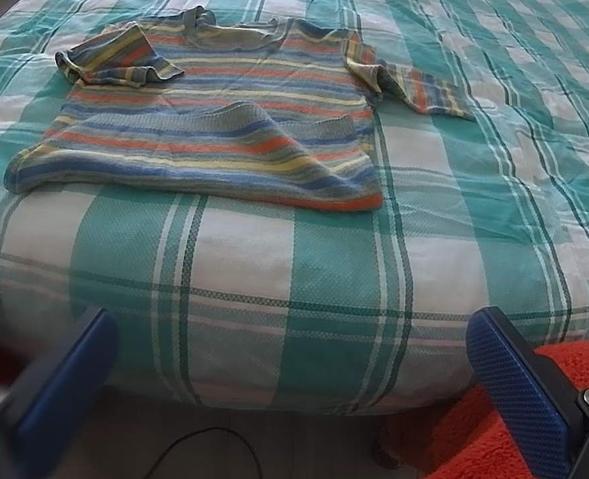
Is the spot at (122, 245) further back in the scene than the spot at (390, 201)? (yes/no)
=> no
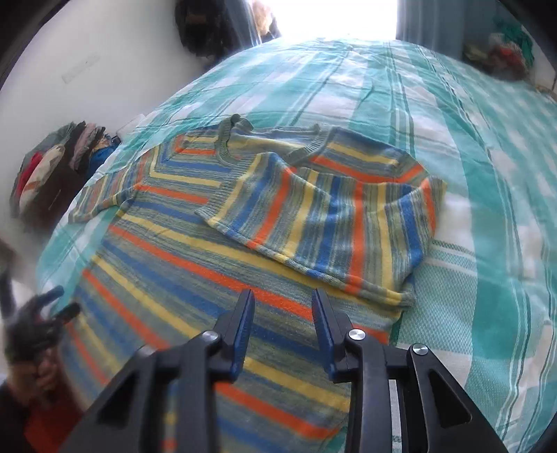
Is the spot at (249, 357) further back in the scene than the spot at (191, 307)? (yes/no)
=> no
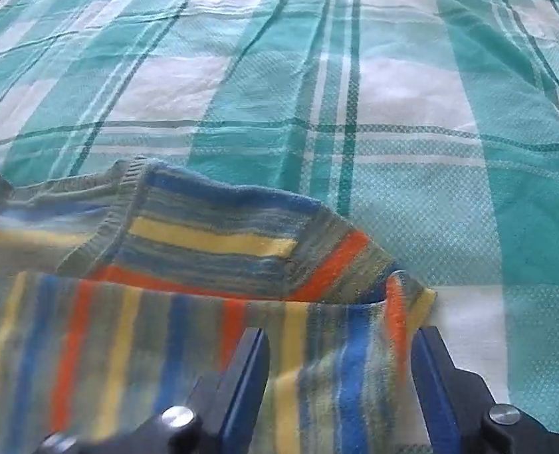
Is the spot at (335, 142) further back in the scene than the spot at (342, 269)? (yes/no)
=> yes
